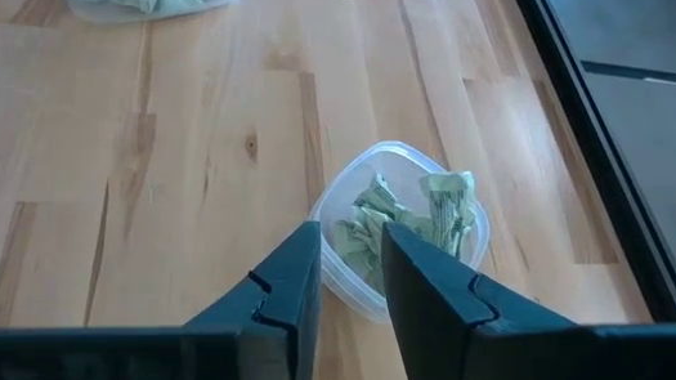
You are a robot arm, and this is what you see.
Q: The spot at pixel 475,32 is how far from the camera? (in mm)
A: 392
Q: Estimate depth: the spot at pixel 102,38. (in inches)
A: 10.9
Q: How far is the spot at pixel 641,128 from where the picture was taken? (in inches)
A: 71.1
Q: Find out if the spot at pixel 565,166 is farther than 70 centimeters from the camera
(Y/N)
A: N
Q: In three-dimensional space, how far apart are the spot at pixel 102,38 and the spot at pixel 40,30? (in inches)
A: 1.5
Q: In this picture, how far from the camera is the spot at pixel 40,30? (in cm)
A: 26.5
